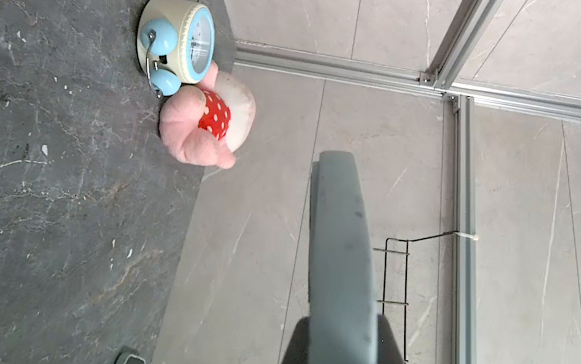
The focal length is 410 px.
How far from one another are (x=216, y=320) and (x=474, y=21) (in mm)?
610

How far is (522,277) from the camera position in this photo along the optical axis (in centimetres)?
71.7

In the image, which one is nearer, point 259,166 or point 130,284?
point 130,284

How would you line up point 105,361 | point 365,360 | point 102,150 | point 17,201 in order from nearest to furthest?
1. point 365,360
2. point 17,201
3. point 102,150
4. point 105,361

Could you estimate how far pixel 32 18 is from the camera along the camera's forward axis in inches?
11.47

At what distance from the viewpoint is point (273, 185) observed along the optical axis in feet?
2.57

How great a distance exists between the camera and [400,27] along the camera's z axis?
2.222 ft

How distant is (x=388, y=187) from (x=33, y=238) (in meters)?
0.57

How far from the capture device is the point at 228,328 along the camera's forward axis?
2.387 ft

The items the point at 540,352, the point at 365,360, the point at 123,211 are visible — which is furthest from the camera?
the point at 540,352

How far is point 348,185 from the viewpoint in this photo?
91 millimetres

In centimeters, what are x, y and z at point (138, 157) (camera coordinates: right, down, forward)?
(-16.6, -3.0, 48.6)

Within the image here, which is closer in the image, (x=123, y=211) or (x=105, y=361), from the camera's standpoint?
(x=123, y=211)

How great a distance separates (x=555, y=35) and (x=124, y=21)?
0.64m

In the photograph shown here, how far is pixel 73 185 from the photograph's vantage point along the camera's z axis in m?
0.38

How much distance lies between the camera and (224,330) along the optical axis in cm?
72.6

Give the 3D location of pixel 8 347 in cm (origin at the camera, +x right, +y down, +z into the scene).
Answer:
(-20.1, 10.7, 35.3)

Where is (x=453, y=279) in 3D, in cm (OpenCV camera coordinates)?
(28.4, 15.3, 71.2)

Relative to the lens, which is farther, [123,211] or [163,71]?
[123,211]

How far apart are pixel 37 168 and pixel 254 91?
0.54 m

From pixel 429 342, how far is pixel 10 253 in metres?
0.60

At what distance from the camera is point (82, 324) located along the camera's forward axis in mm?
451

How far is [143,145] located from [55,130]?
151 mm
